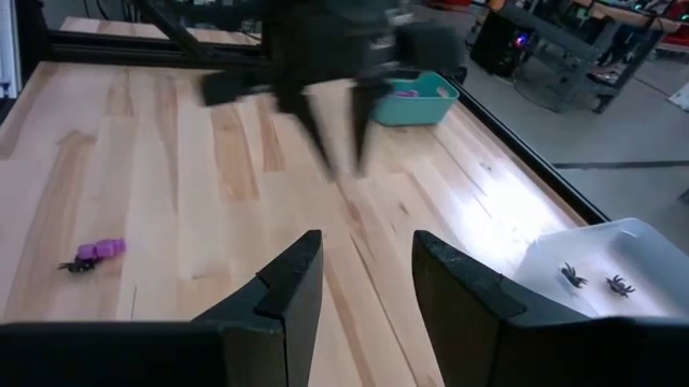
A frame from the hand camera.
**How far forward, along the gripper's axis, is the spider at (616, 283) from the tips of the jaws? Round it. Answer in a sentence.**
The along-axis distance from the fingertips to the spider at (616, 283) works out to 25 centimeters.

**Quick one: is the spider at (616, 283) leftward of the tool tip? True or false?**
false

